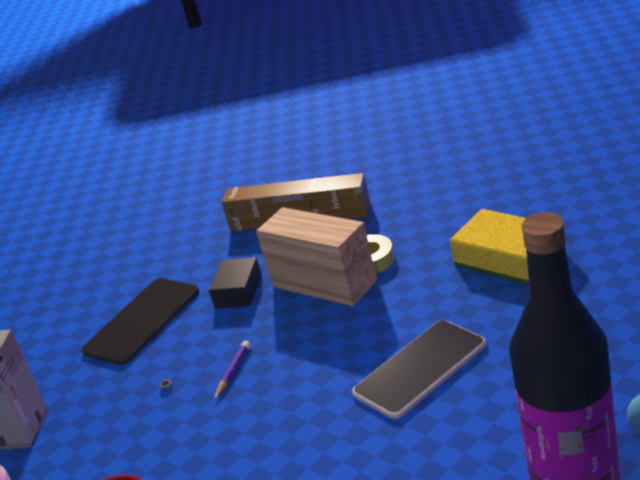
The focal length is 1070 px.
**Question:** Could you check if the phone at pixel <140, 321> is closer to the camera than 82 cm?
**Answer:** no

**Question:** Farther one, the surface at <630, 460> or the surface at <242, 265>?
**Answer:** the surface at <242, 265>

**Question:** Tell me the distance from the viewpoint to the block at pixel <317, 255>. Use cm.
**Answer:** 124.8 cm

**Question:** depth from camera for the surface at <520, 398>
Use cm.
**Answer:** 85.4 cm

**Question:** How far from the block at pixel <317, 255> is the phone at pixel <140, 321>, in cm?
**Answer:** 24.4 cm

**Question:** Work out which of the surface at <448, 479> and the surface at <435, 283> is closer to the camera.
**Answer:** the surface at <448, 479>

**Question:** Range to the surface at <614, 395>, in cm?
**Answer:** 104.6 cm

